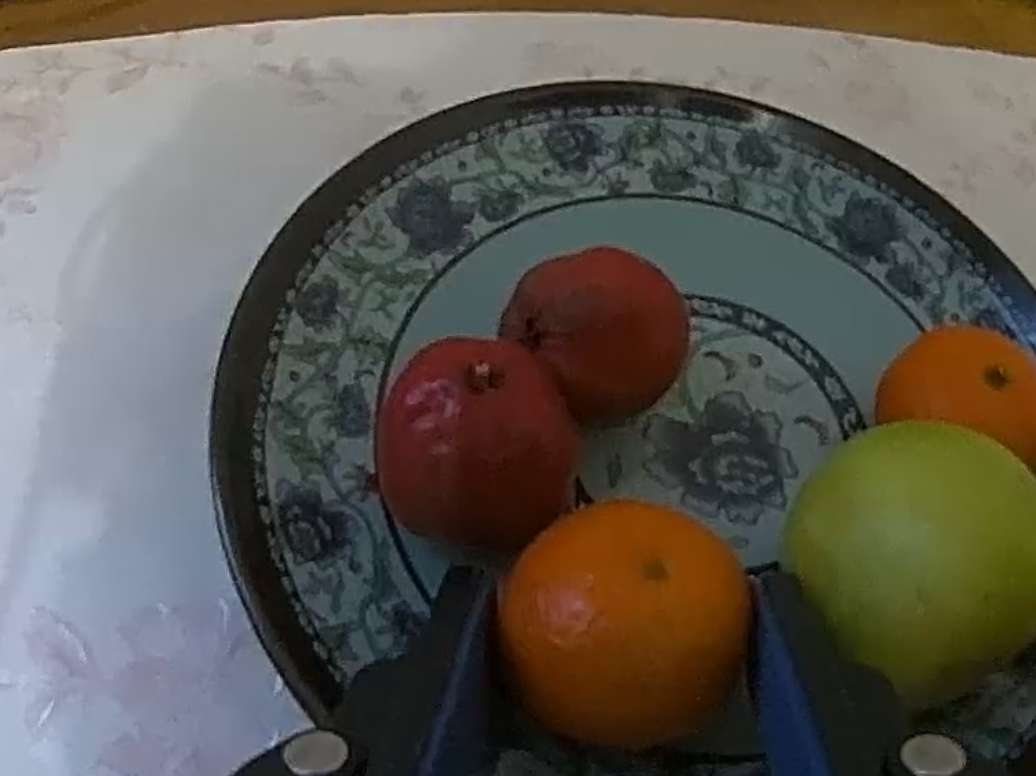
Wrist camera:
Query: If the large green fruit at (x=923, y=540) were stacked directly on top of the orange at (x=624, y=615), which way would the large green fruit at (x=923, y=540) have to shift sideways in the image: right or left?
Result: left
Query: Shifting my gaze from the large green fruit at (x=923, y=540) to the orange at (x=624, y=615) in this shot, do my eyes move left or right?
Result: left
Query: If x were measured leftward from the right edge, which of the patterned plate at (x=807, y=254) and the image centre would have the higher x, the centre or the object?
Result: the centre
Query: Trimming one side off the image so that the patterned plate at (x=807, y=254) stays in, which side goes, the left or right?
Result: left
